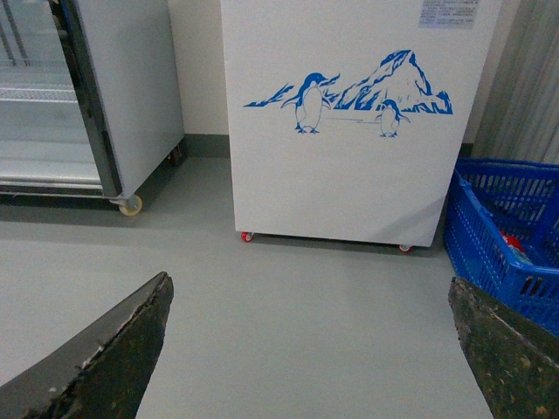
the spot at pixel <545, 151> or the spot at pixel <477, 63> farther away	The spot at pixel <545, 151>.
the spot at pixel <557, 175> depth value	877 mm.
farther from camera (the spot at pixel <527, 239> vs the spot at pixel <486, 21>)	The spot at pixel <527, 239>.
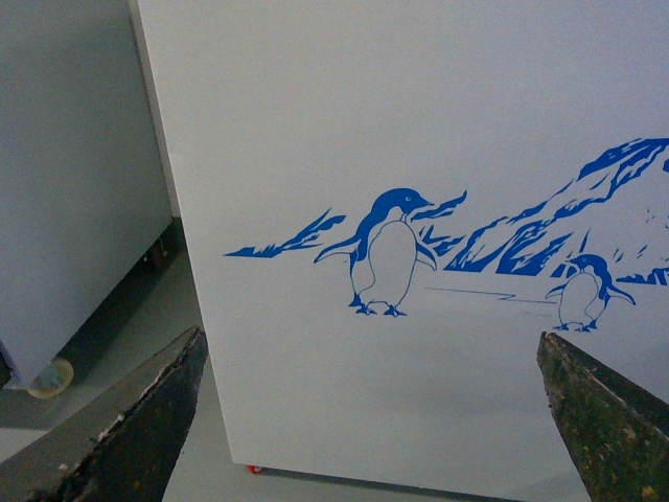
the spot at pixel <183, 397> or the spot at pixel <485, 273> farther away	The spot at pixel <485, 273>.
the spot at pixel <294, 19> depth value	277 mm.
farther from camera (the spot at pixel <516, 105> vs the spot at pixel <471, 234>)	The spot at pixel <471, 234>.
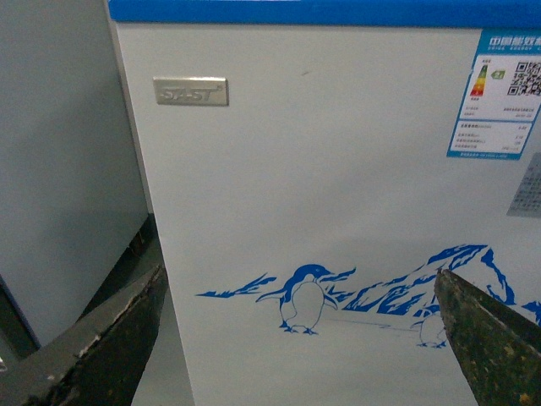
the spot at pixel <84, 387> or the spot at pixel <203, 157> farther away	The spot at pixel <203, 157>.
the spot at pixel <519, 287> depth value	384 mm.
